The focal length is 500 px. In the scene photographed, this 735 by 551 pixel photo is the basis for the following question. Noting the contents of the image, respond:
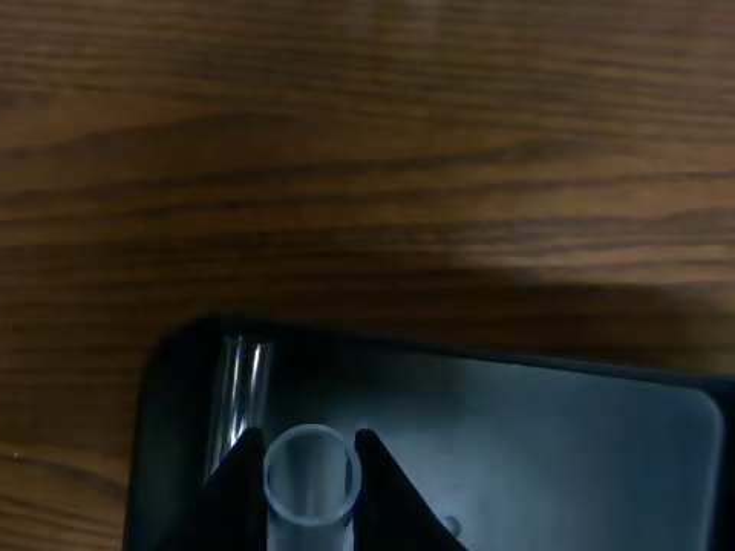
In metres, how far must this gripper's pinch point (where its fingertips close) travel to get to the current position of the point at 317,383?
0.07

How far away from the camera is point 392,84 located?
17.1cm

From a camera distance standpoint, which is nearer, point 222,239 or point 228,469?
point 228,469

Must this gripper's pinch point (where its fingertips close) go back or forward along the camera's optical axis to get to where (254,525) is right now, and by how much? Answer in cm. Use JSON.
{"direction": "back", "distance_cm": 2.6}

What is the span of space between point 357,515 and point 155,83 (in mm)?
155

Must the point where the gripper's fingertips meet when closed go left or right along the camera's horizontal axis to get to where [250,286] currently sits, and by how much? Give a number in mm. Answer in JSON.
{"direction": "left", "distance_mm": 29}

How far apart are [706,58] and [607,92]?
3.5 cm

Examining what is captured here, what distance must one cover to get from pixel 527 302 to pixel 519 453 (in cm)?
5.0

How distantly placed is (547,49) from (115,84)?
5.83 inches

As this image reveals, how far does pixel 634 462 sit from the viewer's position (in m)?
0.17

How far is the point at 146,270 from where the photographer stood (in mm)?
163

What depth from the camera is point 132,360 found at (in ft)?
0.53

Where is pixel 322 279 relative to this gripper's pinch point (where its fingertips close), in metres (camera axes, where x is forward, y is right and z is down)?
(0.072, -0.004, -0.035)

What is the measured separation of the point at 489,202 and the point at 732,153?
8.3 cm

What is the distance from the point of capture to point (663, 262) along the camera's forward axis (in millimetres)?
178

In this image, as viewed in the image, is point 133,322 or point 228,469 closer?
point 228,469

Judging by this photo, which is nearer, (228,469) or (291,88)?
(228,469)

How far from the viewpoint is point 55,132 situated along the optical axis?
16.0cm

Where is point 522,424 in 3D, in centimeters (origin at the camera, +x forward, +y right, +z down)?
(17.0, 5.1, 4.9)

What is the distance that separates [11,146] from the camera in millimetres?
159

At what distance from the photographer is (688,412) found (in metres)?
0.17

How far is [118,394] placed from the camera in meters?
0.16

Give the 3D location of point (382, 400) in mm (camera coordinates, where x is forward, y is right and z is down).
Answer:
(165, 4, 41)

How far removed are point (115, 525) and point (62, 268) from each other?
9.2 cm

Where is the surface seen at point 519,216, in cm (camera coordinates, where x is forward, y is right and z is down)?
(17.4, 5.0, -2.0)
